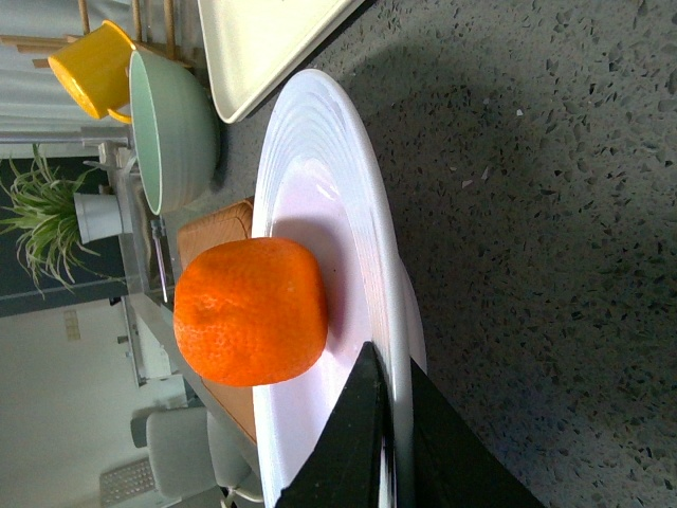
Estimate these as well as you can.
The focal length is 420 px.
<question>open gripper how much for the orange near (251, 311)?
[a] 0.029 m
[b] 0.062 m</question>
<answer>b</answer>
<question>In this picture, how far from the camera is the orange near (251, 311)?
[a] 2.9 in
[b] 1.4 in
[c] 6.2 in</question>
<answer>c</answer>
